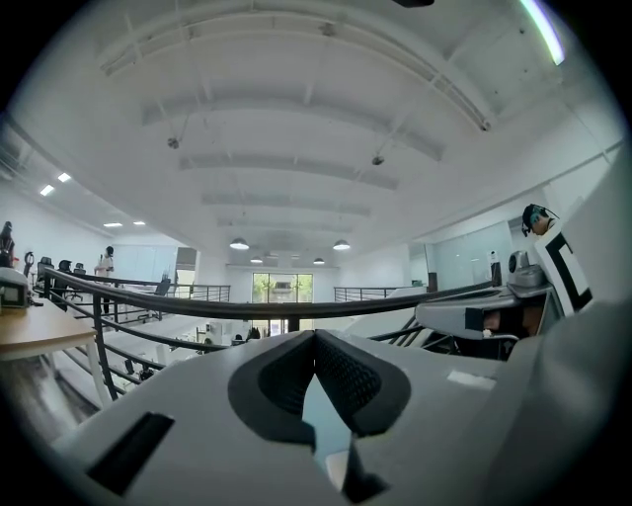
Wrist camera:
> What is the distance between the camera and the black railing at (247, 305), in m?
0.675 m
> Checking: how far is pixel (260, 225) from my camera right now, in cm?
557.1 cm
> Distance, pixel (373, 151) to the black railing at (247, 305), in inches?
149.8 in
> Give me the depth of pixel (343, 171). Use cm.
362.8 cm
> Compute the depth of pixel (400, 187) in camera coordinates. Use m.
4.042 m
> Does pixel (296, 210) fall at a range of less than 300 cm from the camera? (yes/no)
No
